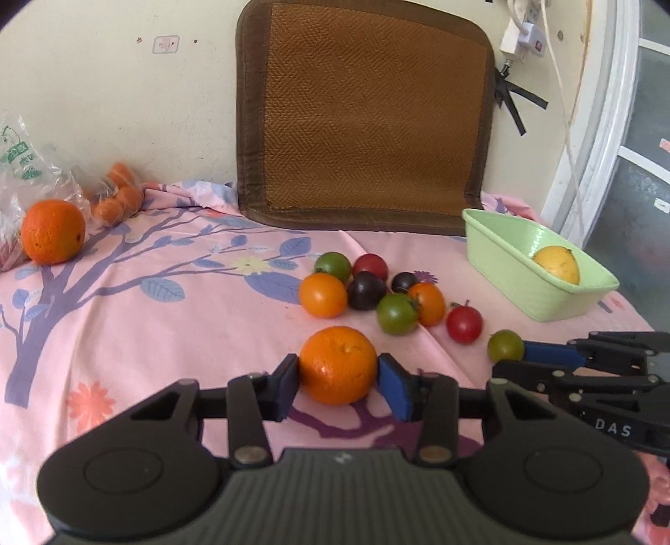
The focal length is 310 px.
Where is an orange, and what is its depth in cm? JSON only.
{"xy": [338, 364], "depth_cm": 13.9}
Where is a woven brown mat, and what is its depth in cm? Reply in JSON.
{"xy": [368, 118], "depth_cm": 37.4}
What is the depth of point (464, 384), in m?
0.177
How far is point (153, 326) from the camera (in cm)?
17.4
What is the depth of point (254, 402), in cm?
8.5
